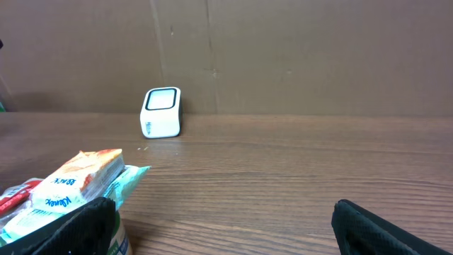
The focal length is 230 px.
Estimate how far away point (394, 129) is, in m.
0.508
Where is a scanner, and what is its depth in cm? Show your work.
Pixel: (162, 112)
Edges: (141, 112), (180, 112)
Span in pixels = 180 - 141 = 39 px
Actual span ≈ 9.3 cm
Distance = focal length * actual span / span in pixels = 230 * 9.3 / 39 = 54.8 cm
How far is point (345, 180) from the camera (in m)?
0.373
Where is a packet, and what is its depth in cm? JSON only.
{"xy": [78, 185], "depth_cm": 19.5}
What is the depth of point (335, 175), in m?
0.386
